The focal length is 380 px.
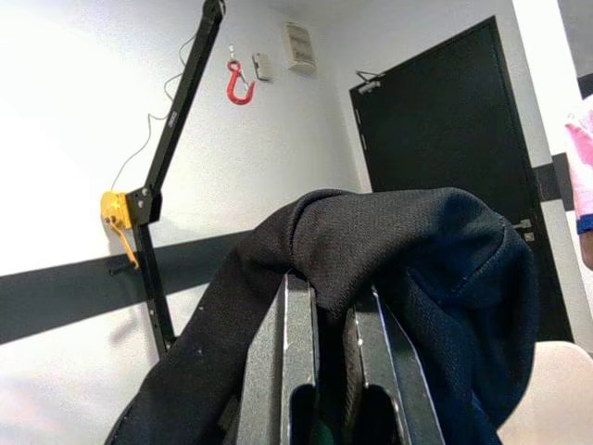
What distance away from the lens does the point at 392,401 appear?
0.207 ft

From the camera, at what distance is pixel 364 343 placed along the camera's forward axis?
0.072 meters

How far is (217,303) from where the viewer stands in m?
0.133

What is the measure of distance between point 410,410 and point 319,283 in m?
0.033

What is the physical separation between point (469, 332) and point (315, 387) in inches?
2.48

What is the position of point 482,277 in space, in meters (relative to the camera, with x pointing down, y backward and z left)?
(0.015, -0.103, -0.050)

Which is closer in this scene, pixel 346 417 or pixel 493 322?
pixel 346 417

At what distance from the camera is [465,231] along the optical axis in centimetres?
9.8

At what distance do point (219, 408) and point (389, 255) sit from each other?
6.9cm

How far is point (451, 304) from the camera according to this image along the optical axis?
10.2cm

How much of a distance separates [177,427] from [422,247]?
0.098 m

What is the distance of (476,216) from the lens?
0.103m

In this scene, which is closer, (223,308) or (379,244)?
(379,244)

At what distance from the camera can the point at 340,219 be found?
0.097m

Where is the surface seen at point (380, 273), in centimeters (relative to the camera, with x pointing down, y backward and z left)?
(1.3, -9.2, -2.0)

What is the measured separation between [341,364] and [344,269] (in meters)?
0.020

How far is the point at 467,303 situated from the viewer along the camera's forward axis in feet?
0.344

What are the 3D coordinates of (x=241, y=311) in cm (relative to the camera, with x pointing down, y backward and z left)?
(2.8, -11.9, 1.8)

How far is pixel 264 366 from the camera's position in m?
0.070

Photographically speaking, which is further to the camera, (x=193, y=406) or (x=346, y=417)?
(x=193, y=406)

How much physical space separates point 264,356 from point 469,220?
64mm
